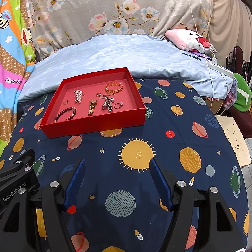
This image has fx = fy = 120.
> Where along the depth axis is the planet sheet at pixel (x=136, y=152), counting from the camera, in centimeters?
It's 22.6 centimeters away.
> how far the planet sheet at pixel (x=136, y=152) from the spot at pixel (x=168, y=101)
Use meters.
approx 0.193 meters
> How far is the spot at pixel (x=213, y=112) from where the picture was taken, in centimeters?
Roughly 55.9 centimeters from the viewpoint.
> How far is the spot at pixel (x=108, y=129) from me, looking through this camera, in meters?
Somewhere near 0.265 meters.
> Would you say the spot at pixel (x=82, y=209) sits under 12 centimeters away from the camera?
Nope.
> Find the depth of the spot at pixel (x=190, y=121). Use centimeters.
I'd estimate 27.6 centimeters.
